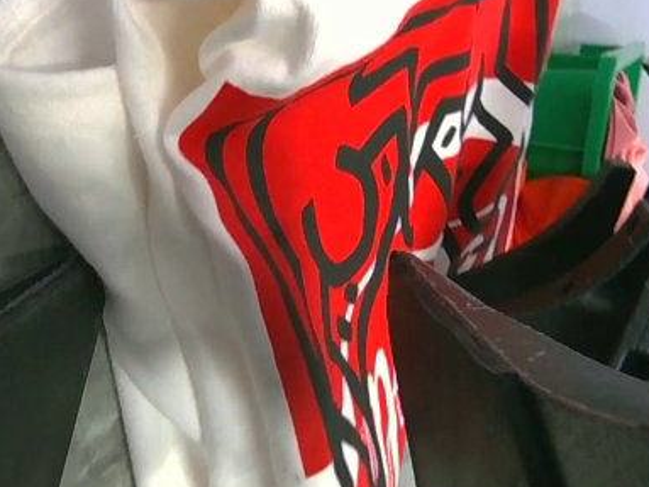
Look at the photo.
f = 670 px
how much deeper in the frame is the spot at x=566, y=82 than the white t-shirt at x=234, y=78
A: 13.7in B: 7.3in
A: 13.7in
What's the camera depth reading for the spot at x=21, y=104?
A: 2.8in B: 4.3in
B: 4.3in
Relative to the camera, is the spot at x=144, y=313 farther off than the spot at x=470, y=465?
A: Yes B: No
A: Yes
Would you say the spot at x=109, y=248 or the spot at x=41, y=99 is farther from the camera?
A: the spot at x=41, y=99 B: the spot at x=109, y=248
B: the spot at x=109, y=248
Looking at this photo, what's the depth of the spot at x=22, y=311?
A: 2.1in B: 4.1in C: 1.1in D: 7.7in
B: 4.1in
